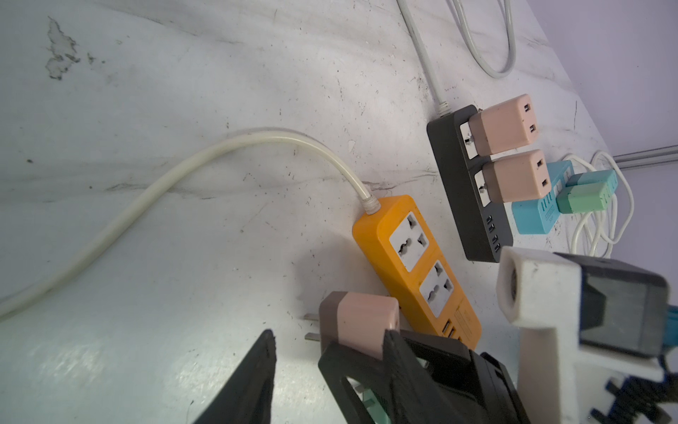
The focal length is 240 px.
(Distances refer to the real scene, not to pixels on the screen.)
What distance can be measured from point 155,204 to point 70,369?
82 millimetres

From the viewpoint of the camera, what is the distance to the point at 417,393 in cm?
6.5

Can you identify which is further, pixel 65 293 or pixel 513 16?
pixel 513 16

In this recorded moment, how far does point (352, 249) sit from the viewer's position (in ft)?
0.657

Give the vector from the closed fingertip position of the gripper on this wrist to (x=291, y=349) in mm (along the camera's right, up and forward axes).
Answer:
(-29, -43, 75)

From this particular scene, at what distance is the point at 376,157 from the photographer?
8.70 inches

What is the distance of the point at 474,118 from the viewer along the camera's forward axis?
0.238 metres

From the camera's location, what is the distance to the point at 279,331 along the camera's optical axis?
0.166m

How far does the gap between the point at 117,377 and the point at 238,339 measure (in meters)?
0.059

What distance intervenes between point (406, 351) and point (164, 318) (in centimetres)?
13.3

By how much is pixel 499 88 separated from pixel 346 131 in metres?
0.292

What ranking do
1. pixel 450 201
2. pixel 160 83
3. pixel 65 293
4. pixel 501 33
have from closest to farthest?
pixel 65 293, pixel 160 83, pixel 450 201, pixel 501 33

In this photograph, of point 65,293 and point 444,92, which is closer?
point 65,293

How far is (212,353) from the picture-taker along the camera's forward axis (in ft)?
0.475

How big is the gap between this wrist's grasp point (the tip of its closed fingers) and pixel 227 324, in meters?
0.088

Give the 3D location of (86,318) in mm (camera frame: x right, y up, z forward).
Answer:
(-123, -52, 119)

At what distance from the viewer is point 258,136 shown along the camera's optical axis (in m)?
0.163

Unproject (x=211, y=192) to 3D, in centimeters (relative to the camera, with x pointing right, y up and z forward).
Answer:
(-7.7, 0.9, 15.1)

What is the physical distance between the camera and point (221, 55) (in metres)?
0.159

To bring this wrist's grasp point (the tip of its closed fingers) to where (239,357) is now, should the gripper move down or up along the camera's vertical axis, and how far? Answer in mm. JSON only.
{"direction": "down", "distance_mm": 38}

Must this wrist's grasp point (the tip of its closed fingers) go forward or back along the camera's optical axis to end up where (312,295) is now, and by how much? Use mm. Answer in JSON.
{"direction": "forward", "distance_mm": 86}

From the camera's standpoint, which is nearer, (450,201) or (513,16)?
(450,201)

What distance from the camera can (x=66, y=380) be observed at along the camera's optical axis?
0.114 meters

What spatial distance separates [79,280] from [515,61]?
52.8 cm

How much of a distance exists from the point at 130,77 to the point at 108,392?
6.20 inches

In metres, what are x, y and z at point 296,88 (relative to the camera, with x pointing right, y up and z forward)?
(-0.029, 0.087, 0.185)

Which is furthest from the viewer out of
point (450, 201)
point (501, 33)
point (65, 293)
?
point (501, 33)
